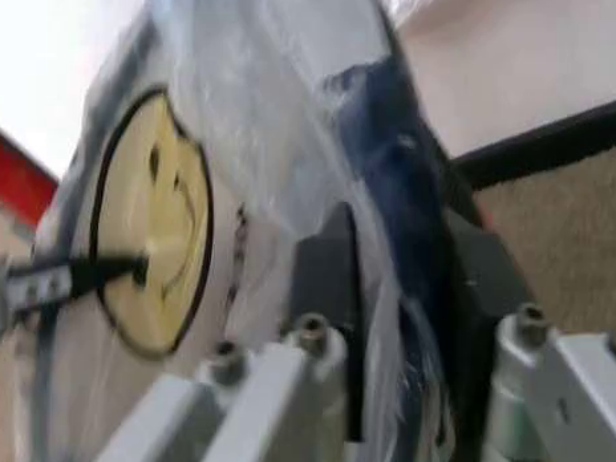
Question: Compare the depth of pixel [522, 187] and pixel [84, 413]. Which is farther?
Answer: Pixel [522, 187], it's more distant.

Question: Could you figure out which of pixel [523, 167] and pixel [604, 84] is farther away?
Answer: Farther: pixel [523, 167]

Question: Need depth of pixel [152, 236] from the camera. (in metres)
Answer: Approximately 0.251 meters.

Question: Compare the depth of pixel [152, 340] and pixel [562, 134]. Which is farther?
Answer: Looks like pixel [562, 134].

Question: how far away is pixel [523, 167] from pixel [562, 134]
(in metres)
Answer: Looks like 0.054 meters.

